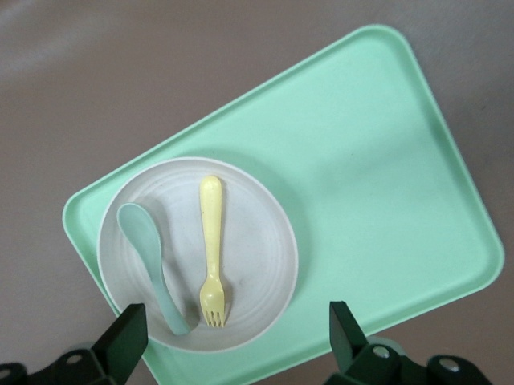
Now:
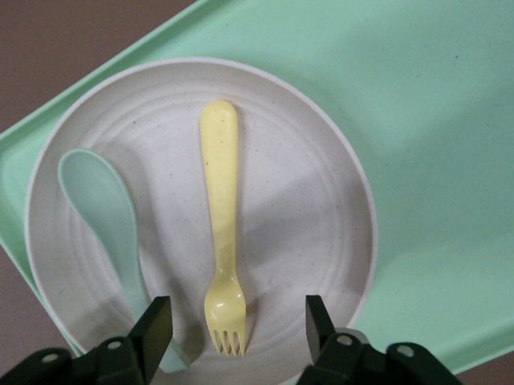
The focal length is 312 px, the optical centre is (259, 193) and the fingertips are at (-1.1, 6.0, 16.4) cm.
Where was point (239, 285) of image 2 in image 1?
[221, 284]
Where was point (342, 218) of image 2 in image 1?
[282, 246]
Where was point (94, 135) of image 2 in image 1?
[137, 193]
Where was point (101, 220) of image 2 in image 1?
[140, 242]
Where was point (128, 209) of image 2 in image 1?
[156, 236]
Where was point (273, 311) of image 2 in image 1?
[242, 301]
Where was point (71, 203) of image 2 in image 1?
[123, 232]
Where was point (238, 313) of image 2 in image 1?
[220, 301]
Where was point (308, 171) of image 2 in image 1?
[263, 218]
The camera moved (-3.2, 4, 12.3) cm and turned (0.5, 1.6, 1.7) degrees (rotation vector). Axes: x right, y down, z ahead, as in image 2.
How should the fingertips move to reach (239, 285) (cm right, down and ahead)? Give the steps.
Match in image 1: (221, 284)
Lens distortion: small
Corrected for the turn = (221, 284) rotated by (-0.5, -1.6, -1.7) degrees = (215, 289)
Disparity in x = 215 - 239 = -24 px
Pixels from centre = 215 - 259 = -44 px
Depth = (focal length × move right - pixels from centre × move ahead) / disparity = (312 × (-3.2) - (-44) × 12.3) / (-24) = (-998.4 - (-541.2)) / (-24) = -457.2 / (-24) = 19.1 cm
Right of the camera = (x - centre x) × depth / focal length = (239 - 259) × 19.1 / 312 = -1.2 cm
Down from the camera = (y - centre y) × depth / focal length = (285 - 193) × 19.1 / 312 = 5.6 cm
From the fingertips = (right, down, depth) - fingertips = (-1.2, 5.6, 19.1) - (-1.1, 6.0, 16.4) = (-0.1, -0.4, 2.7) cm
If I closed now, would that point be between the fingertips? no
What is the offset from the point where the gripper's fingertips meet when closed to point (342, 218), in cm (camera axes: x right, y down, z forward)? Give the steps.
Match in image 1: (282, 246)
Lens distortion: small
Corrected for the turn = (282, 246) rotated by (-0.5, -1.6, -1.7) degrees = (275, 248)
Disparity in x = 275 - 342 = -67 px
Pixels from centre = 275 - 259 = 16 px
Depth = (focal length × move right - pixels from centre × move ahead) / disparity = (312 × (-3.2) - 16 × 12.3) / (-67) = (-998.4 - 196.8) / (-67) = -1195.2 / (-67) = 17.8 cm
Right of the camera = (x - centre x) × depth / focal length = (342 - 259) × 17.8 / 312 = 4.7 cm
Down from the camera = (y - centre y) × depth / focal length = (218 - 193) × 17.8 / 312 = 1.4 cm
From the fingertips = (right, down, depth) - fingertips = (4.7, 1.4, 17.8) - (-1.1, 6.0, 16.4) = (5.8, -4.6, 1.4) cm
If I closed now, would that point be between the fingertips? no
